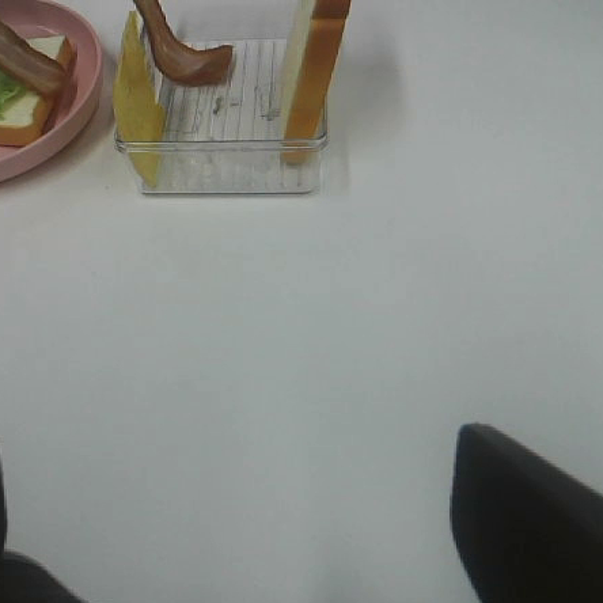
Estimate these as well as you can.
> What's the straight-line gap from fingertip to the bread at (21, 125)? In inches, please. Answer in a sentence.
Measured from the fingertips, the bread at (21, 125) is 15.9 inches away.
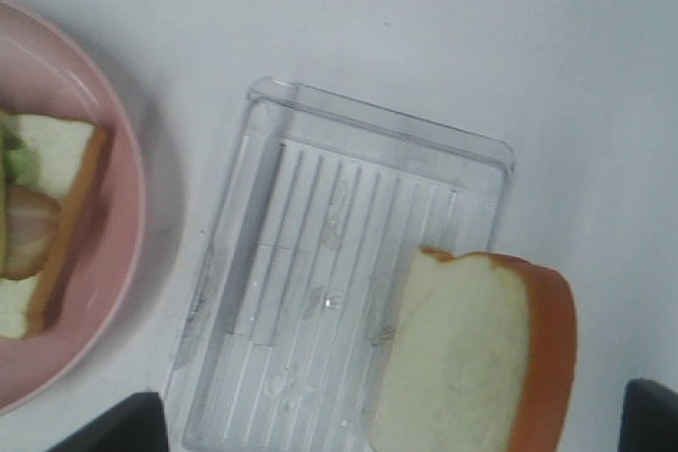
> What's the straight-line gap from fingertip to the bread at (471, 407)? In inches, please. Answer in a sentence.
Measured from the fingertips, the bread at (471, 407) is 4.6 inches away.
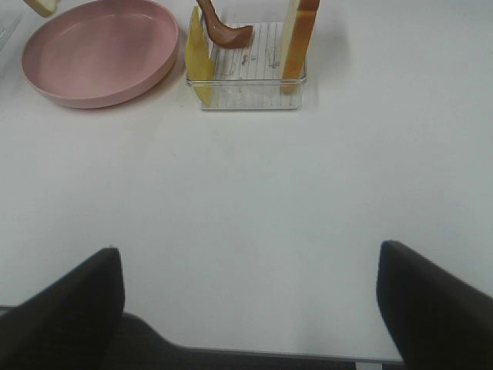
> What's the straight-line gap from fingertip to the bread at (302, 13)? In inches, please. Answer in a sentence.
Measured from the fingertips, the bread at (302, 13) is 12.5 inches away.
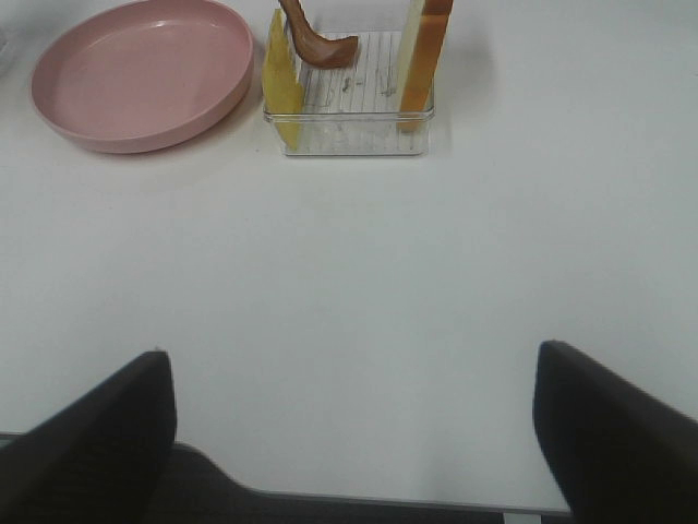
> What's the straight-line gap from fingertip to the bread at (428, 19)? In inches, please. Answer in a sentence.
Measured from the fingertips, the bread at (428, 19) is 12.5 inches away.
